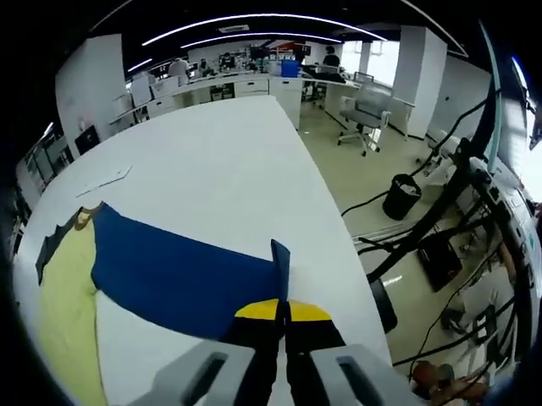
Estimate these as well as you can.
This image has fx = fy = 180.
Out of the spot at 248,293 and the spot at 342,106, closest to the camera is the spot at 248,293.
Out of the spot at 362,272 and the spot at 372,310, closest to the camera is the spot at 372,310.
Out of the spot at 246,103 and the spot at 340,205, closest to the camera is the spot at 246,103.
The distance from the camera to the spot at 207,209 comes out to 23.7 cm.
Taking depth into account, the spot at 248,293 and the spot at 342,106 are 231.8 cm apart.
